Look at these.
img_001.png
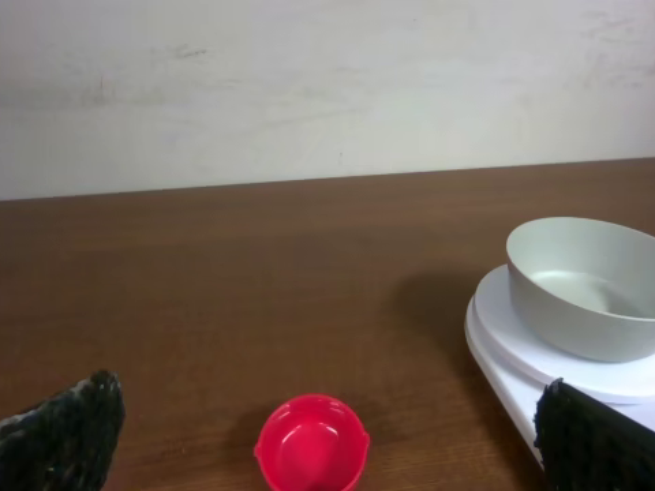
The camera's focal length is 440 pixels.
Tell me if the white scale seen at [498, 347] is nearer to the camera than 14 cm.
no
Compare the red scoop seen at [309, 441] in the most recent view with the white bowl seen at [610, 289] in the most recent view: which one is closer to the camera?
the red scoop
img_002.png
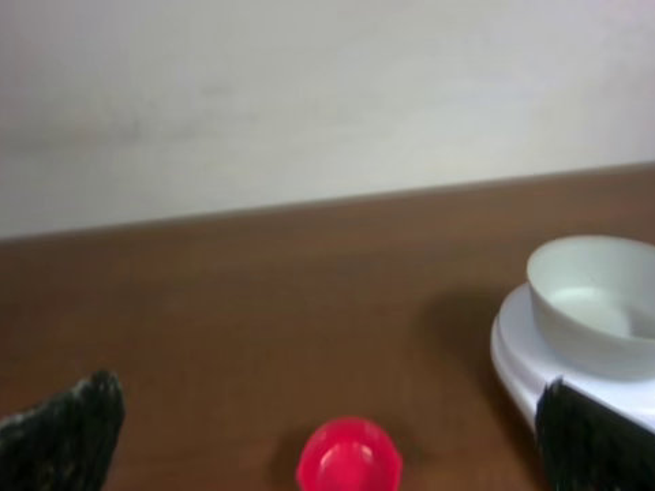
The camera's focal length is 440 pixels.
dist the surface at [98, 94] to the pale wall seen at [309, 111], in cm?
about 26.2 cm
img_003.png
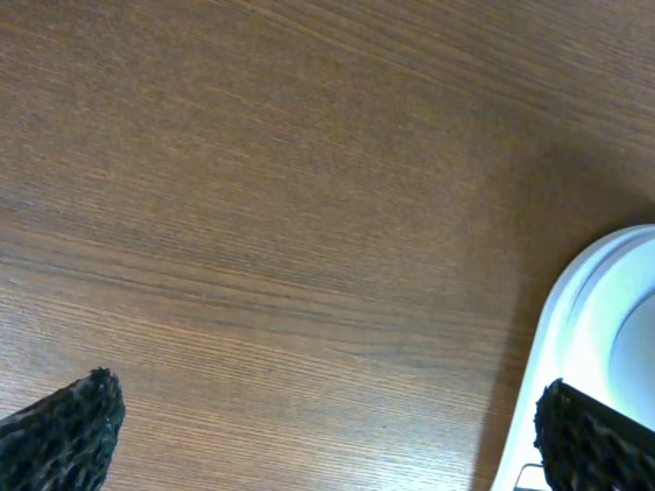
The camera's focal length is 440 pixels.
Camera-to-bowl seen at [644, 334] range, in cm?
about 22.6 cm
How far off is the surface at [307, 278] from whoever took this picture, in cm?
about 25.9 cm
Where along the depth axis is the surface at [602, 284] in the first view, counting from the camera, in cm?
about 32.6 cm
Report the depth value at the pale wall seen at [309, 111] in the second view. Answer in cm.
about 59.0 cm
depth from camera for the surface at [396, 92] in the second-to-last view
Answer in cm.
about 59.0 cm
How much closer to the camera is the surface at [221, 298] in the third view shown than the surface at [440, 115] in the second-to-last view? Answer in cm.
35.9 cm
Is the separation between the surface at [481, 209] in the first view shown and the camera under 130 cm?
yes
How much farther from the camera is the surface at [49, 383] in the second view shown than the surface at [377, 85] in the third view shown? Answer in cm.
11.8 cm
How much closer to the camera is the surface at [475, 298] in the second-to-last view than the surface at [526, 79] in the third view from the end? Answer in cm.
17.5 cm
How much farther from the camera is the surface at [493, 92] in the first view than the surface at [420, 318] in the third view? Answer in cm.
33.5 cm
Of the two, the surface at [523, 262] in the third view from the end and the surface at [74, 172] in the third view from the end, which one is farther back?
the surface at [74, 172] in the third view from the end
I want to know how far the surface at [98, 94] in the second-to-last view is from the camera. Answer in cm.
about 55.3 cm
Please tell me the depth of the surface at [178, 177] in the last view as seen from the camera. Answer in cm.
about 24.4 cm
